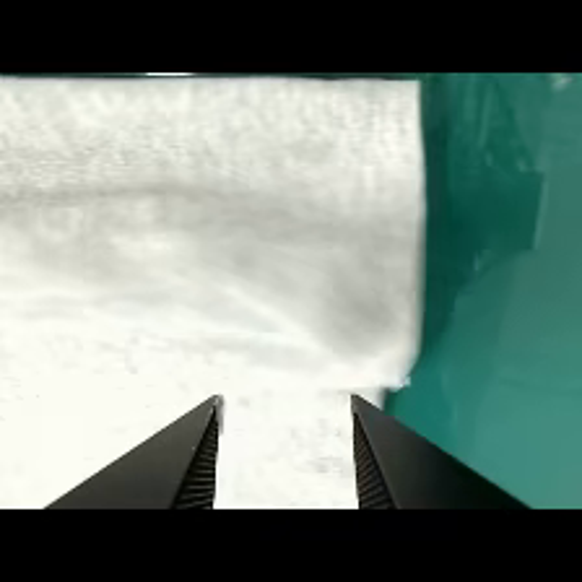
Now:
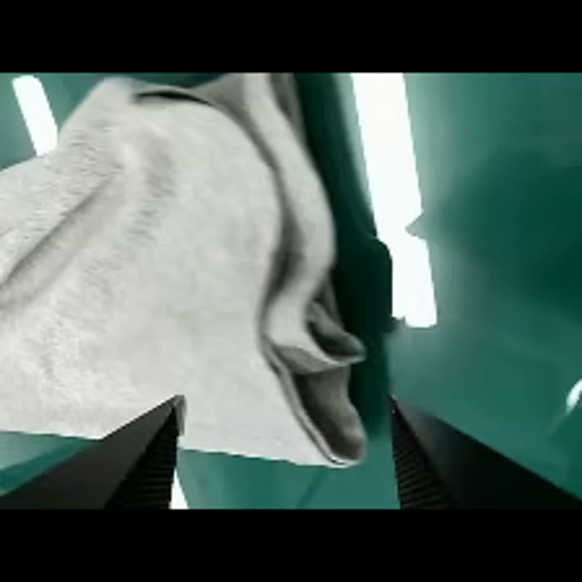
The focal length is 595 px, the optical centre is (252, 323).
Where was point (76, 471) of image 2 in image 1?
on the gripper
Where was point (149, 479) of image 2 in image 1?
on the gripper
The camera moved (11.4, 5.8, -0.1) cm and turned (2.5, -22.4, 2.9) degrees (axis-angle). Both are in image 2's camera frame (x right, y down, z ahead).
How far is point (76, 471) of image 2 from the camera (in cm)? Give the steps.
Match in image 1: it moves with the camera, so can't triangulate
Depth: about 11.9 cm
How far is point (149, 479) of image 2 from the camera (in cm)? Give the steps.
Match in image 1: it moves with the camera, so can't triangulate
Depth: about 13.8 cm
